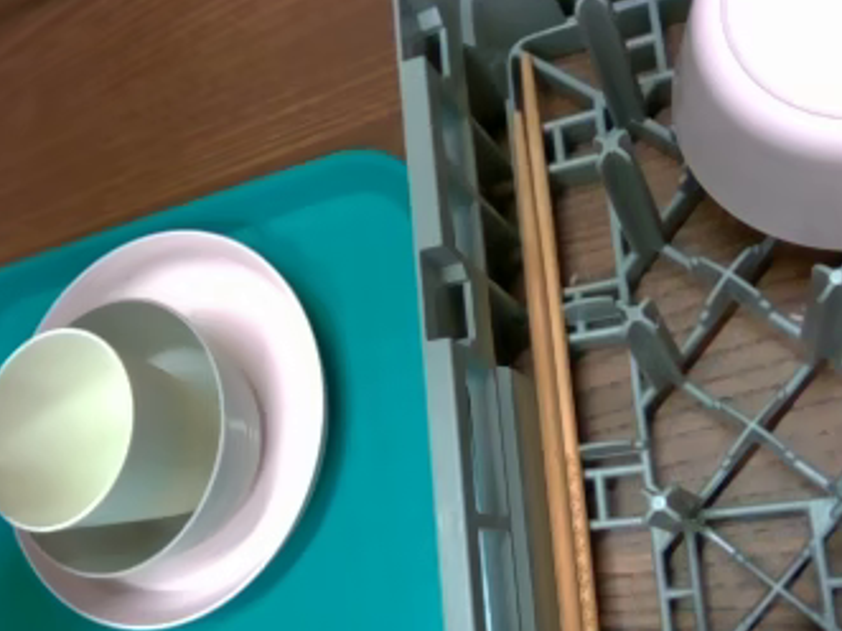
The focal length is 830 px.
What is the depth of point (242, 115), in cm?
42.4
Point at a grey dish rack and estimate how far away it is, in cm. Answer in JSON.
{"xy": [593, 11], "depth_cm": 25.6}
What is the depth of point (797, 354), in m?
0.293
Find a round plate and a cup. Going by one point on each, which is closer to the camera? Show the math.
Round plate: pixel (192, 270), depth ≈ 40.1 cm
Cup: pixel (97, 428), depth ≈ 30.4 cm
Depths: 30.4 < 40.1
Closer: cup
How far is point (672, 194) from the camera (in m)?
0.326
